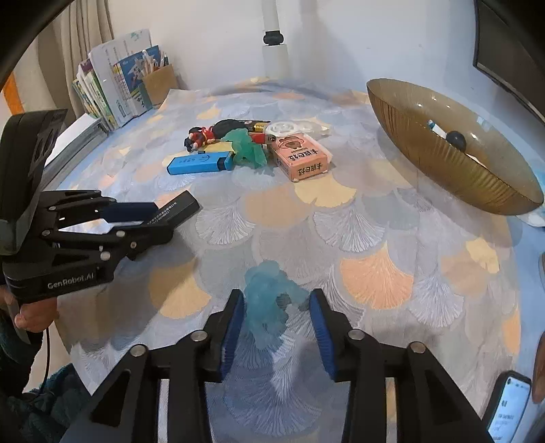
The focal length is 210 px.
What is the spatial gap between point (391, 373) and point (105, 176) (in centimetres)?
42.1

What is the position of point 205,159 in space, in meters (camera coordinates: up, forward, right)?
(0.089, 0.208, -0.075)

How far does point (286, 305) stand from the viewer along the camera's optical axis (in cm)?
12.4

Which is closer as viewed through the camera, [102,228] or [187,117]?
[102,228]

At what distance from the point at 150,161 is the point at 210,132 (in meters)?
0.107

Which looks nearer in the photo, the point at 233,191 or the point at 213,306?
the point at 213,306

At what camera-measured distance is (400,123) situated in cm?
13.4

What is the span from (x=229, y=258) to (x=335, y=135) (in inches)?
7.91

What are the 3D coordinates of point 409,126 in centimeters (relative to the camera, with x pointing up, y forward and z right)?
(9.3, 12.6, 11.0)

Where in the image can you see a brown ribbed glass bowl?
[453,164]

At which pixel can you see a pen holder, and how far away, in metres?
(161, 85), 0.396 metres

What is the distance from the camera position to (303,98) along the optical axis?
284 mm

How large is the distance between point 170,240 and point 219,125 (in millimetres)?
162

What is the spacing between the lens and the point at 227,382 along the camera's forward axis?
99 mm

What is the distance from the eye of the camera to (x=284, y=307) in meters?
0.123

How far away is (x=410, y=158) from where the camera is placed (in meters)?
0.168

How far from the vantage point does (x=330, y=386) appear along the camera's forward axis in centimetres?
9.3

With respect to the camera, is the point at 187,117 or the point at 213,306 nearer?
the point at 213,306

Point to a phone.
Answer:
(511,405)

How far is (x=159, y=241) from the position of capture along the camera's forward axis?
0.154m
